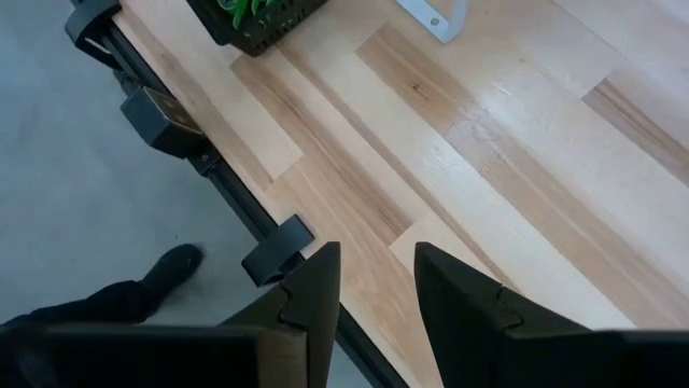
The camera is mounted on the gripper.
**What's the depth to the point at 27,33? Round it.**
152 centimetres

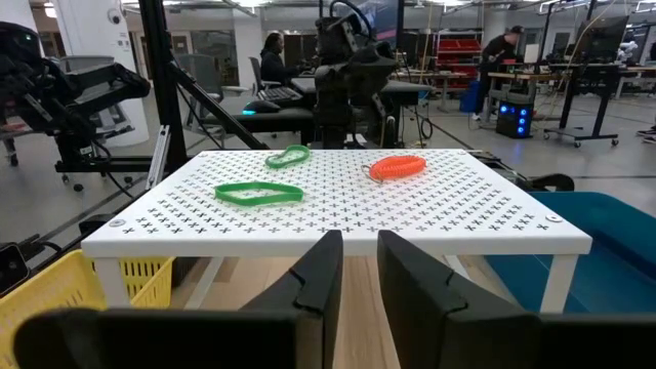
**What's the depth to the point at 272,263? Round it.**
42 centimetres

